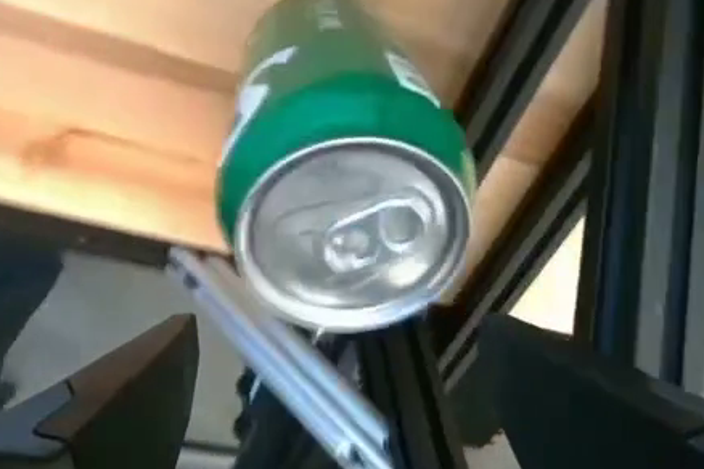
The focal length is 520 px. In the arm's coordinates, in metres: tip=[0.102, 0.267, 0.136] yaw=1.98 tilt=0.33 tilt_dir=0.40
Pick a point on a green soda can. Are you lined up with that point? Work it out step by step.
Green soda can: at (343, 182)
Where the gripper would land: (341, 277)
Gap right in the image ~ -0.002 m
Gap up in the image ~ 0.024 m
Image right, in the arm's axes = (cos(yaw), sin(yaw)) = (cos(1.98), sin(1.98)) = (-0.398, 0.917)
Image up, in the arm's axes = (-sin(yaw), cos(yaw)) = (-0.917, -0.398)
Move = gap right * image right + gap up * image up = -0.002 * (-0.398, 0.917) + 0.024 * (-0.917, -0.398) = (-0.021, -0.011) m
Target = tip + move = (0.102, 0.267) + (-0.021, -0.011) = (0.081, 0.256) m
Distance to move = sqrt((-0.021)**2 + (-0.011)**2) = 0.024 m
Lined up (within 0.02 m)? 0.024 >= 0.02, so no
